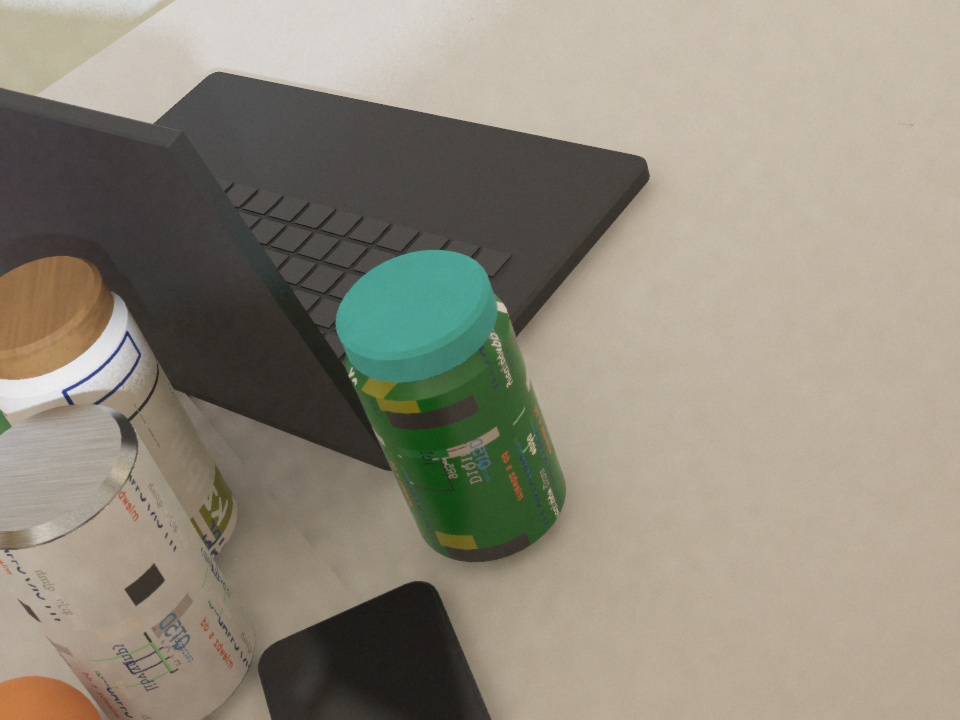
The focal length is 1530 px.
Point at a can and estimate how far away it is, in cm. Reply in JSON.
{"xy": [116, 568], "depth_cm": 52.6}
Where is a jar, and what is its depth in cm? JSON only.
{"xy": [452, 404], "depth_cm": 54.5}
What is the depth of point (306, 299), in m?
0.74
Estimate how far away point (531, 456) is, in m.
0.58
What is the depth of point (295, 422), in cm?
67.2
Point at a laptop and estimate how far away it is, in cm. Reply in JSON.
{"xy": [308, 215], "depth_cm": 78.9}
